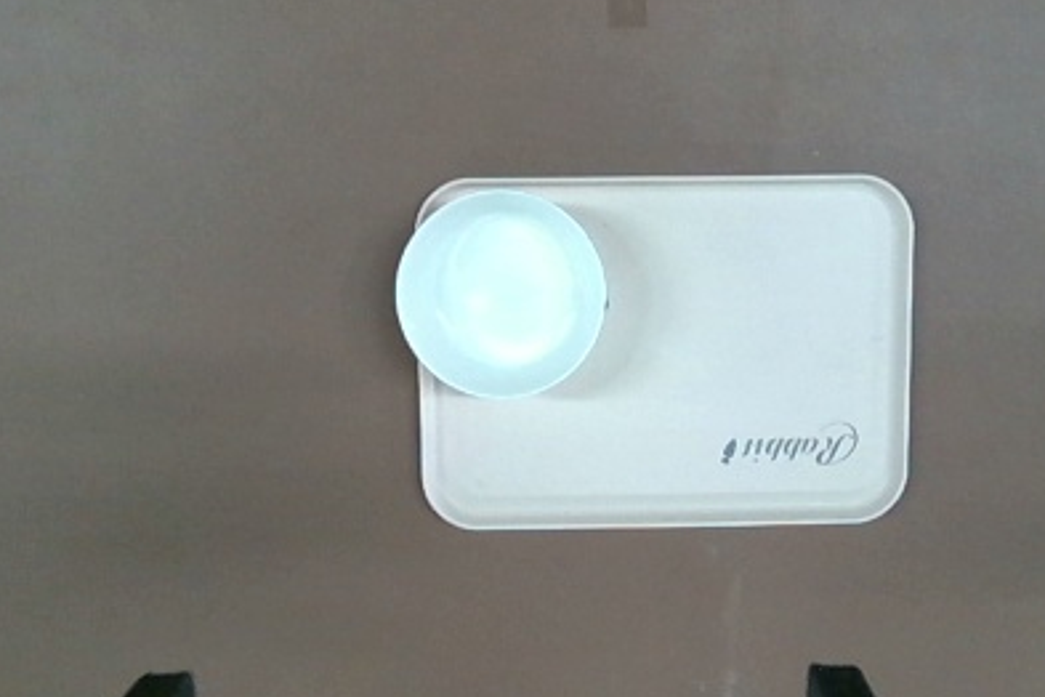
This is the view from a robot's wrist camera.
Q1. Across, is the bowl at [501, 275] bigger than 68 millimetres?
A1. yes

